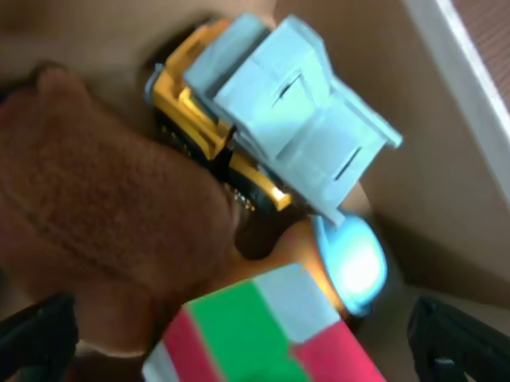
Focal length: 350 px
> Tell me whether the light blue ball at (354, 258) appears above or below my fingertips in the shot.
The light blue ball at (354, 258) appears above the fingertips in the shot.
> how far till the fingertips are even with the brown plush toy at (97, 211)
Estimated 0.023 meters.
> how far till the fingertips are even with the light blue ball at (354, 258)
Estimated 0.052 meters.
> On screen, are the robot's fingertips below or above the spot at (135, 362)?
The robot's fingertips appear above the spot at (135, 362) in the image.
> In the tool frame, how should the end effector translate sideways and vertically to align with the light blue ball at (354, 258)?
Move the gripper 0.051 meters right and 0.021 meters down.
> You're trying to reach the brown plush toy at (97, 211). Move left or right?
Pretty sure it's left.
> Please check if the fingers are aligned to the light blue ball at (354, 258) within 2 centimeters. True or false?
false
